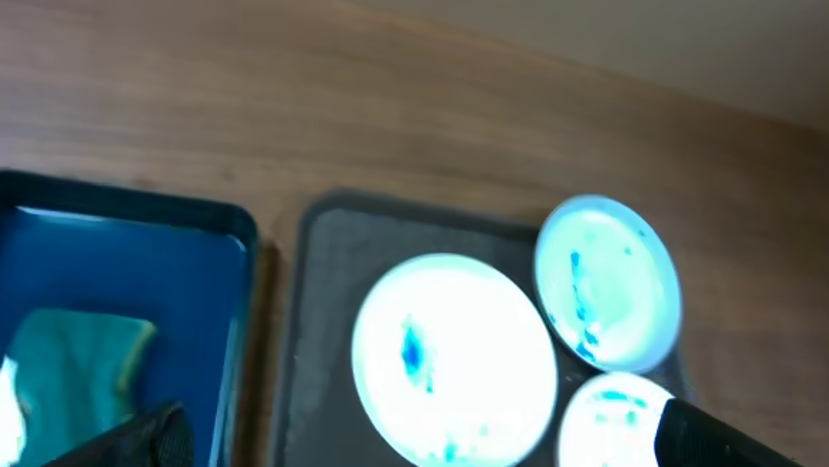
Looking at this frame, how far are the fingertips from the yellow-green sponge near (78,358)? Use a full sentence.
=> The Euclidean distance from the gripper fingertips to the yellow-green sponge near (78,358) is 28.7 cm.
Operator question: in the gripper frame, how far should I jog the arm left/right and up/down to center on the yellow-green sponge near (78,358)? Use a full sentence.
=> The alignment correction needed for the yellow-green sponge near (78,358) in the end effector's frame is 21.4 cm left and 10.8 cm down.
